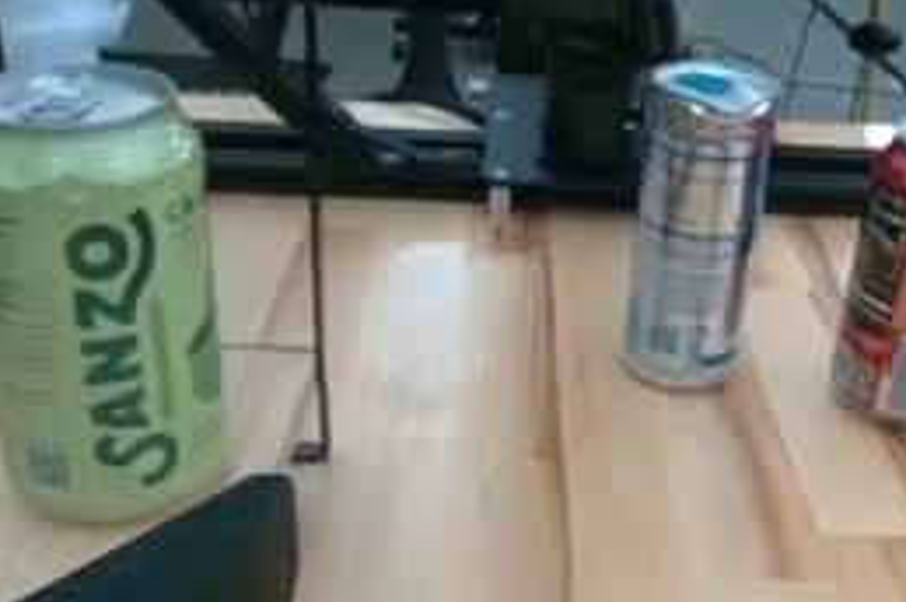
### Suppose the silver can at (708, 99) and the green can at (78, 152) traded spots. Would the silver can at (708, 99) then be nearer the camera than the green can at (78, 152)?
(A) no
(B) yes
(B)

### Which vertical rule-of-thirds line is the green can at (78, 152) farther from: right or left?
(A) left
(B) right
(B)

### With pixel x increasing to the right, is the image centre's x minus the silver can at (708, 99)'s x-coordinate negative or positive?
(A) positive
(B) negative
(B)

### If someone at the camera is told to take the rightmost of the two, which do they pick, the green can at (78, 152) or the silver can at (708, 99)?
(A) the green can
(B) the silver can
(B)

